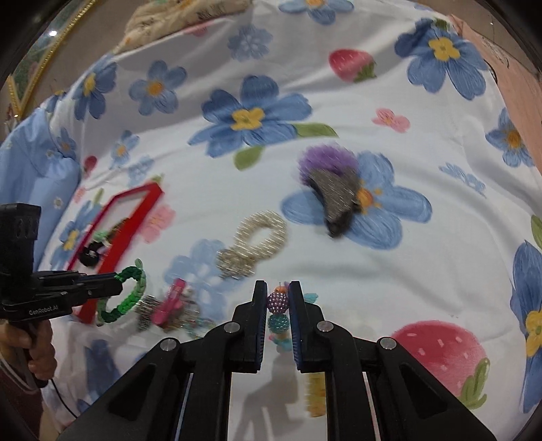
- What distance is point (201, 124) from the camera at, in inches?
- Around 17.9 inches.
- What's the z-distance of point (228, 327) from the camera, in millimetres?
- Around 79 millimetres.
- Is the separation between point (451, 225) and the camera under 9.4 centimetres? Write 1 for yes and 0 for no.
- 0
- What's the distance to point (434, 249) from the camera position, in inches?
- Around 6.6 inches.
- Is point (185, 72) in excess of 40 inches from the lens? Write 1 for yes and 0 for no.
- 0
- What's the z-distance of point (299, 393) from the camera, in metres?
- Around 0.124 metres.
